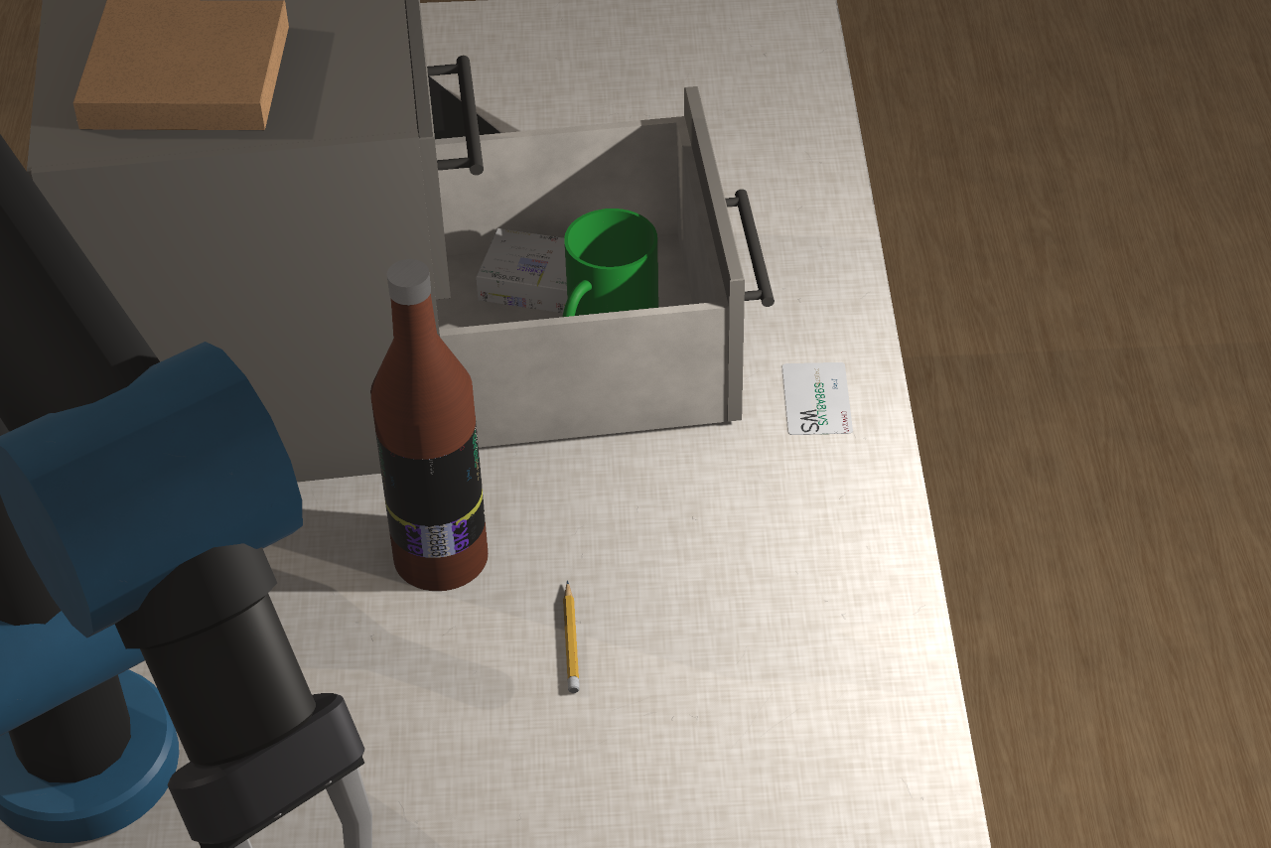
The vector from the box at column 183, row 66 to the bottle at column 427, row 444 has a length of 1.1 feet.
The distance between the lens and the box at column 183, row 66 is 5.6 feet.
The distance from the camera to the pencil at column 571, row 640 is 5.8 feet.
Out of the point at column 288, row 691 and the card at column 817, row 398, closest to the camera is the point at column 288, row 691.
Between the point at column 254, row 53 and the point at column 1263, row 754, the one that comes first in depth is the point at column 254, row 53.
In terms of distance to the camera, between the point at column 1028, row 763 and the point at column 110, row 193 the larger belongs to the point at column 1028, row 763.
